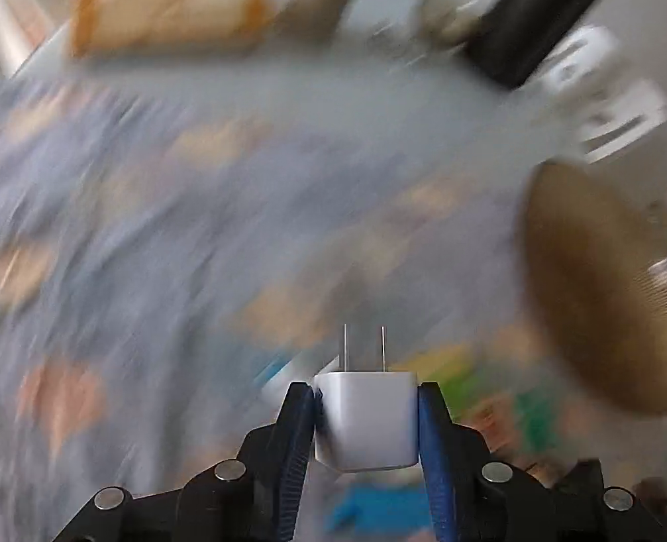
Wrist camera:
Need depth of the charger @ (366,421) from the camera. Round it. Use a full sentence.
The charger @ (366,421) lies at roughly 10 centimetres from the camera.

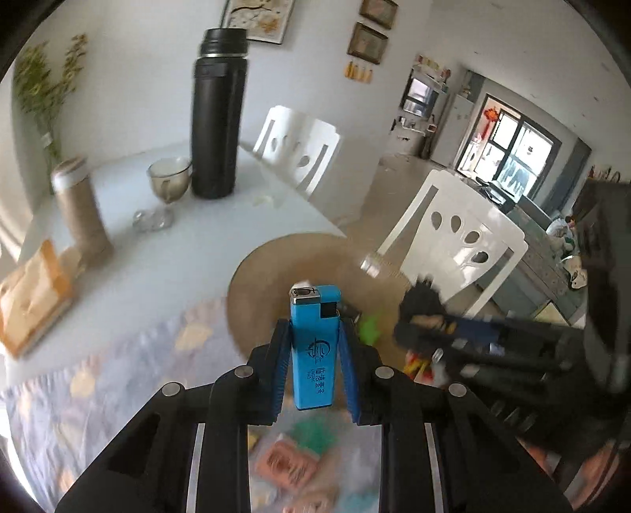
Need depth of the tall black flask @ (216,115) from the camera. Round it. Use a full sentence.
The tall black flask @ (216,115) lies at roughly 37 centimetres from the camera.

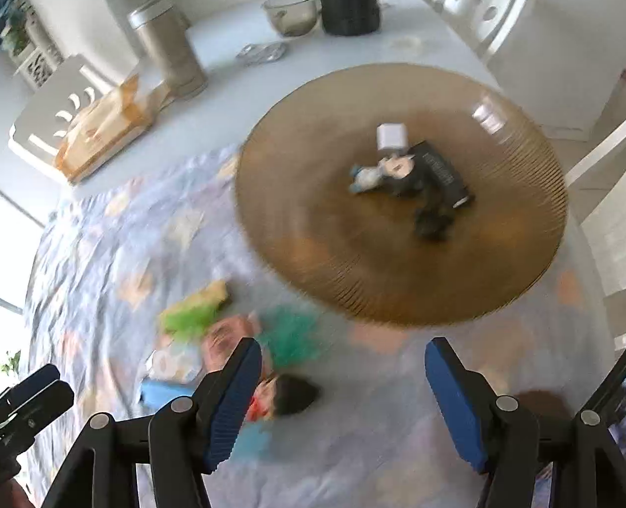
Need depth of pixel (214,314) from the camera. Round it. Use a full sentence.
Pixel (214,314) lies at roughly 25 centimetres from the camera.

